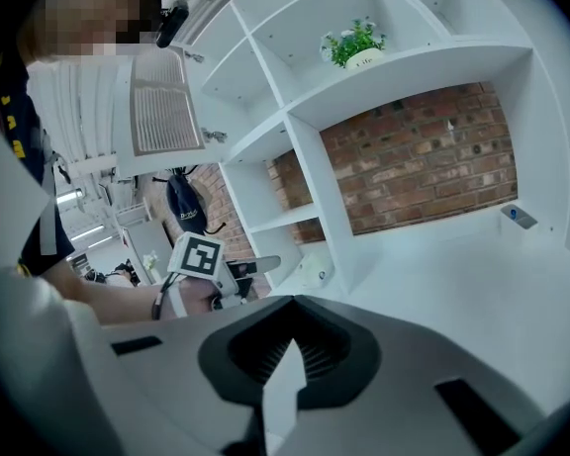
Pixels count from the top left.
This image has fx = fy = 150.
depth of point column 414, row 300 (meters): 0.26
camera-nearest of point column 234, row 237 and point column 330, row 90: point column 330, row 90
more distant of point column 174, row 227 / point column 315, row 173: point column 174, row 227
distance camera to point column 390, row 151 (meters): 0.44
